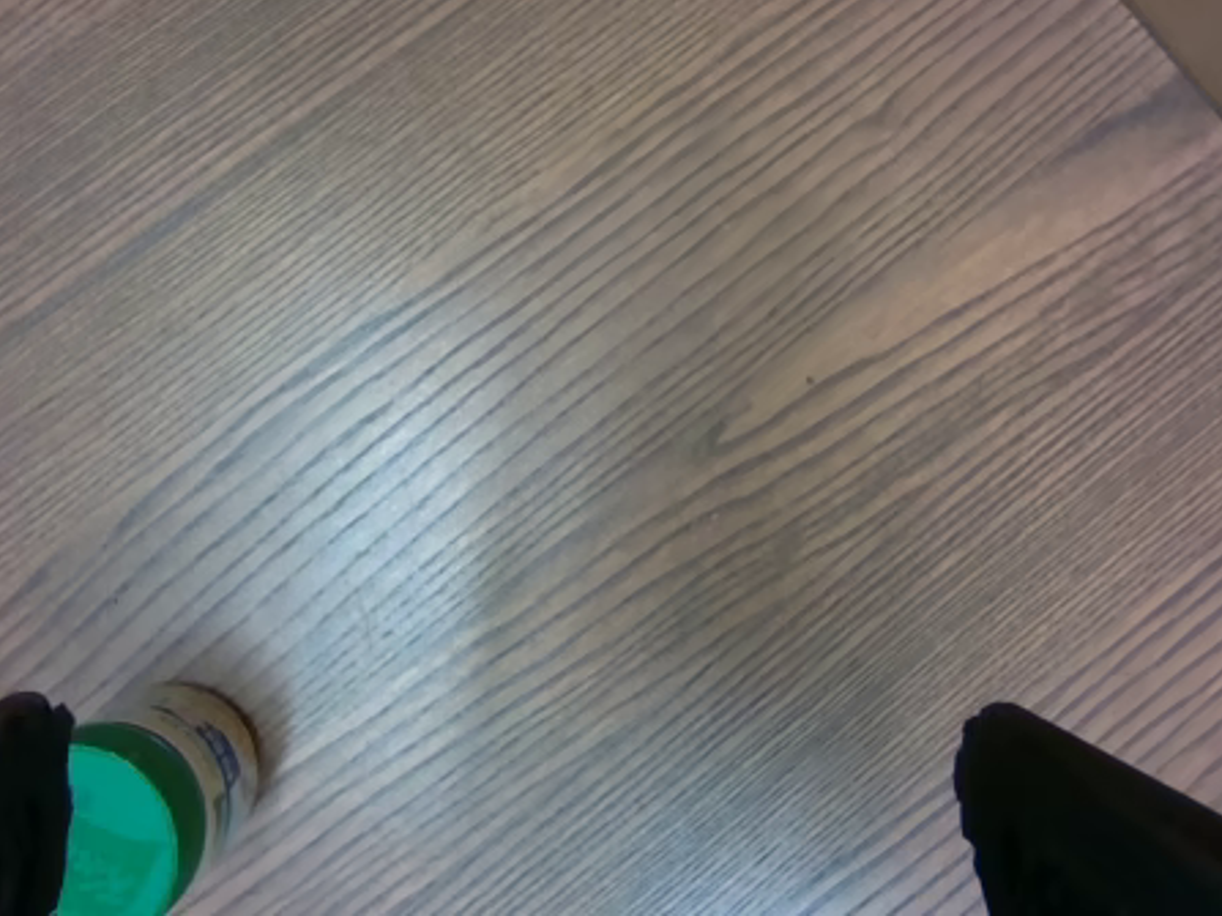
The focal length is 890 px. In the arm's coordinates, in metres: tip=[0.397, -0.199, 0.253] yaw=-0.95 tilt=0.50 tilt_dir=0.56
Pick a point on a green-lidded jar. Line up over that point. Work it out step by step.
Green-lidded jar: pixel (165, 761)
Going straight down, the gripper lands at: (513, 554)
Gap right in the picture ≈ -0.108 m
Gap up in the picture ≈ -0.059 m
Picture right, in the arm's axes = (cos(yaw), sin(yaw)) = (cos(-0.95), sin(-0.95)) = (0.582, -0.813)
Picture up, in the arm's axes = (-sin(yaw), cos(yaw)) = (0.813, 0.582)
Move = gap right × picture right + gap up × picture up = -0.108 × (0.582, -0.813) + (-0.059) × (0.813, 0.582) = (-0.111, 0.053) m
New position = tip + move = (0.397, -0.199) + (-0.111, 0.053) = (0.286, -0.146) m
Distance to move = √((-0.111)² + 0.053²) = 0.123 m
Lined up to begin with (within 0.02 m)? 0.123 ≥ 0.02, so no
